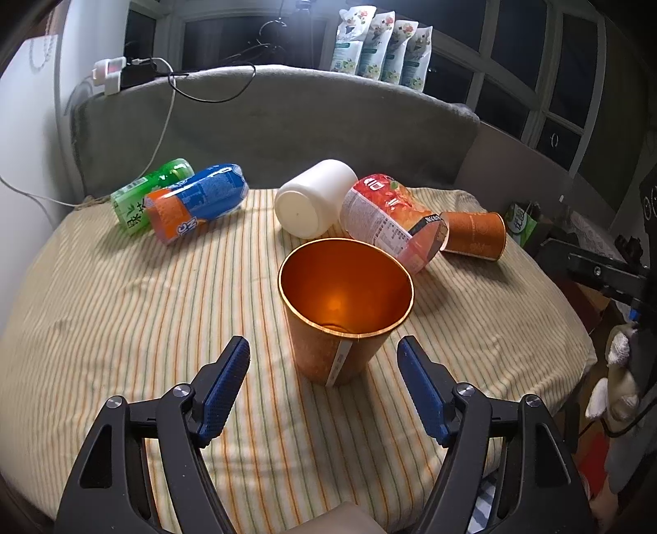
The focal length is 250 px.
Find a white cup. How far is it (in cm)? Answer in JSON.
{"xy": [308, 203], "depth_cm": 25.4}
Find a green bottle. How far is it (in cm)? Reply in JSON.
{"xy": [128, 199], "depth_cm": 23.0}
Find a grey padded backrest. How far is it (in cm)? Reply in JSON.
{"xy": [295, 119], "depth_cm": 37.3}
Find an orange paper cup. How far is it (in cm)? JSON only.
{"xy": [471, 234], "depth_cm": 27.8}
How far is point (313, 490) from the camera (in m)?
0.11
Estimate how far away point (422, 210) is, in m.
0.23
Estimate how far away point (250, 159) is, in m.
0.40
